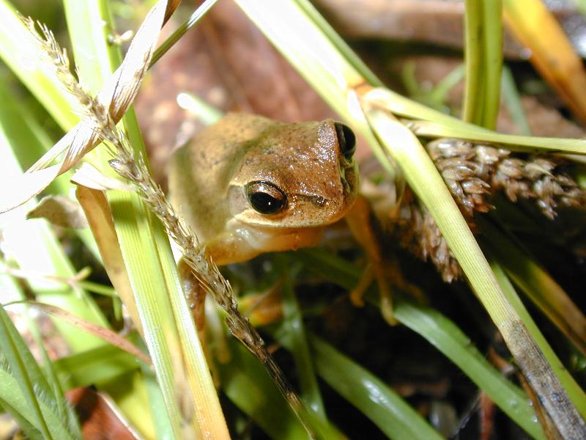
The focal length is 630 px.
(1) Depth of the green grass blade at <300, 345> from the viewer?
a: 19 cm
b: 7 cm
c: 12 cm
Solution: b
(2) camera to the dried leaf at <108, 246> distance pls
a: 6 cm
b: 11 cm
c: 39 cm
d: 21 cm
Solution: a
